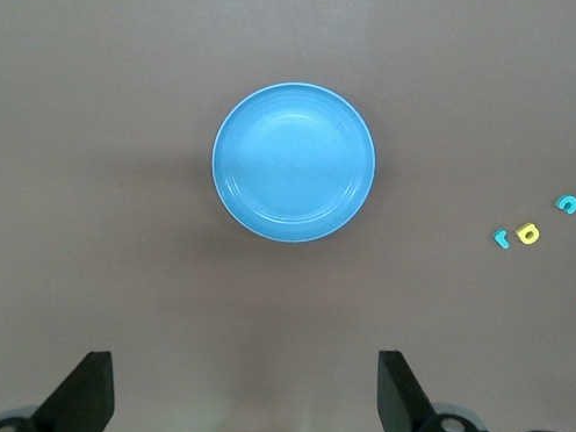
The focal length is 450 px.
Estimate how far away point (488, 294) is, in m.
0.621
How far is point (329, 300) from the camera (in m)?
0.620
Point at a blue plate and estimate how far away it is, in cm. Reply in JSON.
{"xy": [293, 153], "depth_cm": 56.2}
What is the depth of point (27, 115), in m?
0.554
